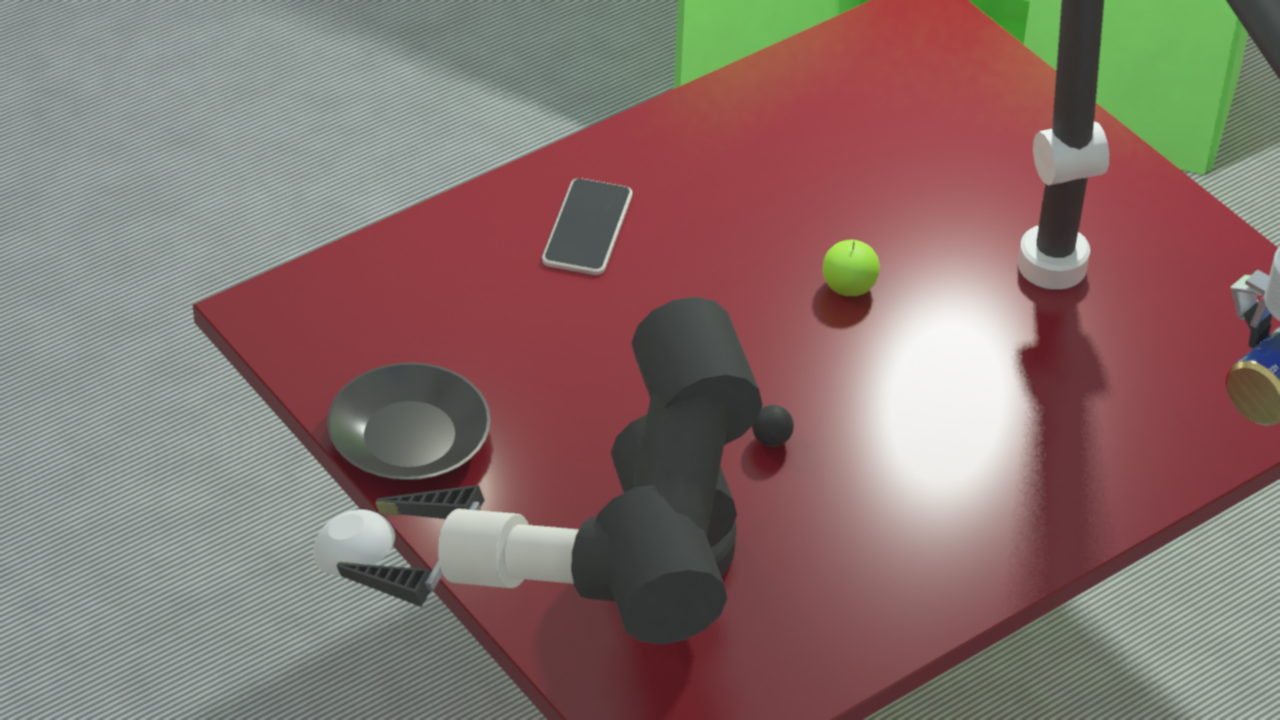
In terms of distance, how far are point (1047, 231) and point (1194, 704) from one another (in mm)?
738

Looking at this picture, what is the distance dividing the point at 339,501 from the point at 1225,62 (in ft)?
4.48

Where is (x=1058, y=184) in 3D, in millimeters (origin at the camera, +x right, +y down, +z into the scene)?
(438, -184, 3300)

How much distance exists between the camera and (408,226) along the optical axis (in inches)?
134.92

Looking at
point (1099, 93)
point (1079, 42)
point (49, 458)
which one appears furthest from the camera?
point (1099, 93)

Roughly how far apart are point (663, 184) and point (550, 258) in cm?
18.1

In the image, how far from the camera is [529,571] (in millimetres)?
2874

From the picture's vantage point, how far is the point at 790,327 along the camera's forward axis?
131.19 inches

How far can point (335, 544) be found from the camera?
9.717ft

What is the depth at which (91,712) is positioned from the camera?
3.73 metres

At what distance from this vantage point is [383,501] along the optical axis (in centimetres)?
299.8

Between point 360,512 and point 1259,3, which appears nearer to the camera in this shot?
point 1259,3

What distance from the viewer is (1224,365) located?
3311 millimetres

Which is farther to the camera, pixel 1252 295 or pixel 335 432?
pixel 335 432

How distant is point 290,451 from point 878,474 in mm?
1096

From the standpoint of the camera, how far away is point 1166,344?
3.33m

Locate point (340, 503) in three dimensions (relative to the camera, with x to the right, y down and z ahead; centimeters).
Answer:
(-37.8, 18.1, 397.5)
